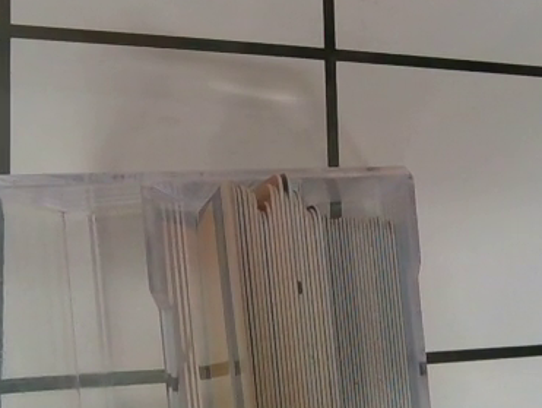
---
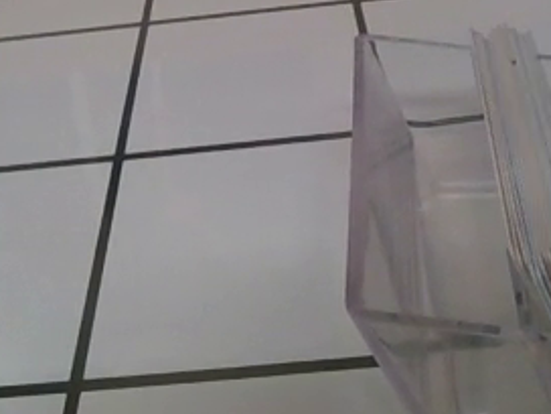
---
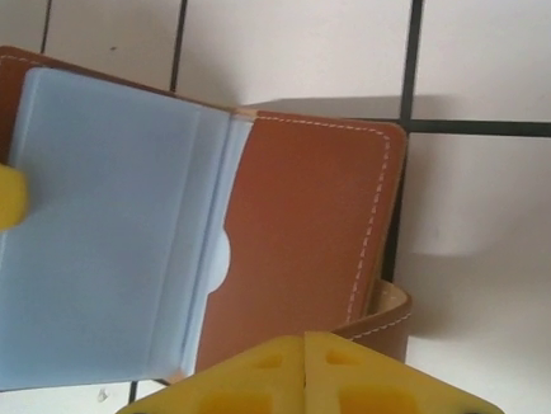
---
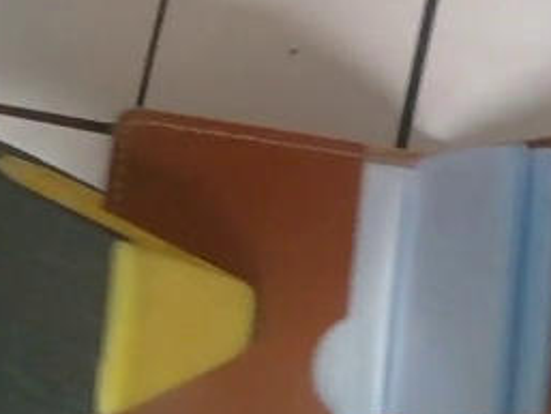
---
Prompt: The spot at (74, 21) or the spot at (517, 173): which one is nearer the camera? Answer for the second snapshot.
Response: The spot at (517, 173)

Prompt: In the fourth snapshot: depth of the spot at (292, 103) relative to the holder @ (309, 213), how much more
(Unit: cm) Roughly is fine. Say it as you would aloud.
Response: Five centimetres

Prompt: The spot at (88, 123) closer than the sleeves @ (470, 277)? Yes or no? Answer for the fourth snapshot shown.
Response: No

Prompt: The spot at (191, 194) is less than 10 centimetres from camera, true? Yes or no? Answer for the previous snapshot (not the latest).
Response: No

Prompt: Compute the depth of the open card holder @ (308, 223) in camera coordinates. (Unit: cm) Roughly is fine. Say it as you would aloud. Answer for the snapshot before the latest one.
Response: Fifteen centimetres

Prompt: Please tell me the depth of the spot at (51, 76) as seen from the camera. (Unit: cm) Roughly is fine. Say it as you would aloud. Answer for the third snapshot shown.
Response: Fourteen centimetres

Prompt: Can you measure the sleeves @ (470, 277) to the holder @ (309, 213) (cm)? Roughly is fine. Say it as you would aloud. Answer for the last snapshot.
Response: Four centimetres

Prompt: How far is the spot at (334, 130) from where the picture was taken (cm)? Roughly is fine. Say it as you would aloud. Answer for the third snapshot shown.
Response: Fifteen centimetres

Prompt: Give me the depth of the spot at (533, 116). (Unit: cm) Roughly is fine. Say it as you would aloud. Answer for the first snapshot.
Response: Twenty-one centimetres

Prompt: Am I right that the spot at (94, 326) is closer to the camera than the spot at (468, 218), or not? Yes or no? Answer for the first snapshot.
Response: Yes

